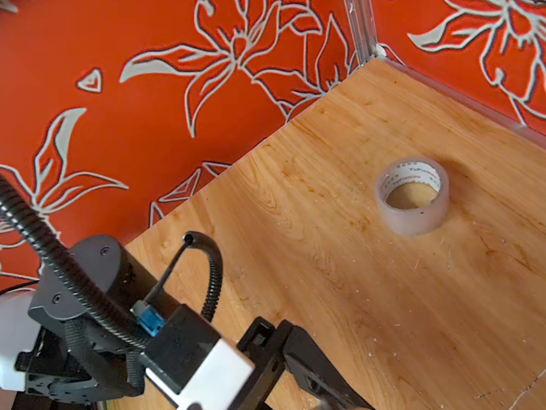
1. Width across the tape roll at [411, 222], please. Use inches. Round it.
around 4 inches
